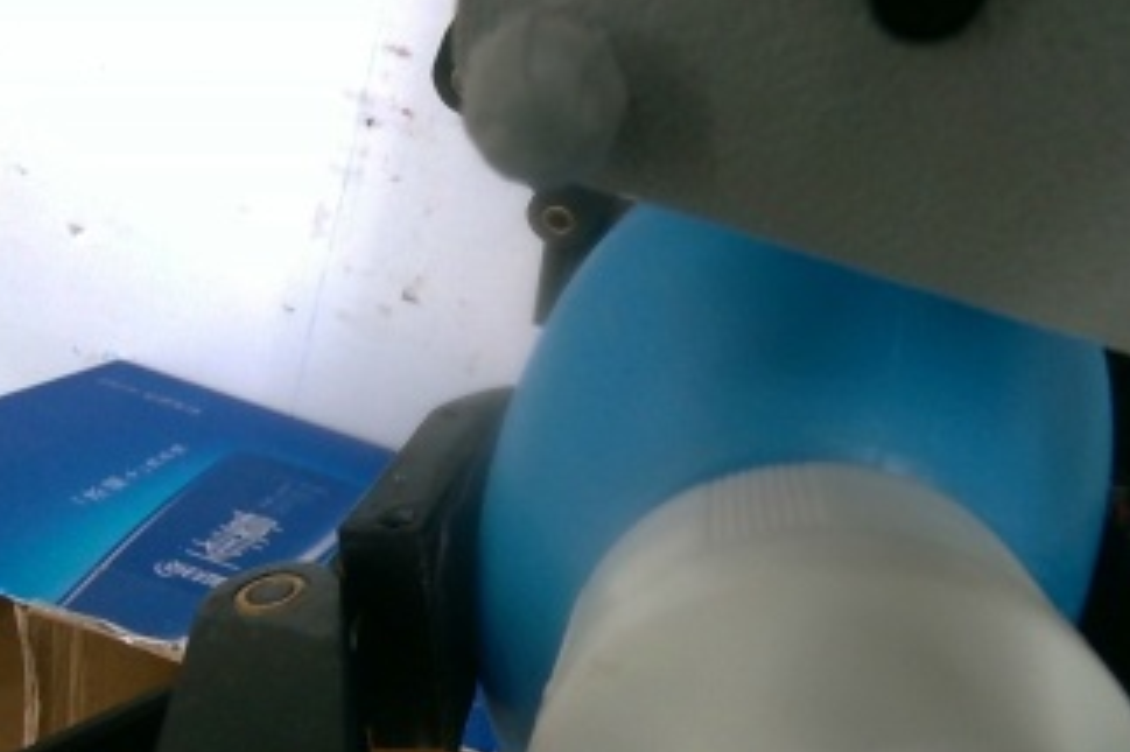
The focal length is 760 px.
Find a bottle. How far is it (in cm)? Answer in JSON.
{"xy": [795, 491], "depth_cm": 6.0}
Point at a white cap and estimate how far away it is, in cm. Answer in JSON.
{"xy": [823, 662], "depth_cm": 4.6}
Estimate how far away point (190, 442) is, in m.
0.32
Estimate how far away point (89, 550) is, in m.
0.24
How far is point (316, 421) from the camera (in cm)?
36.8
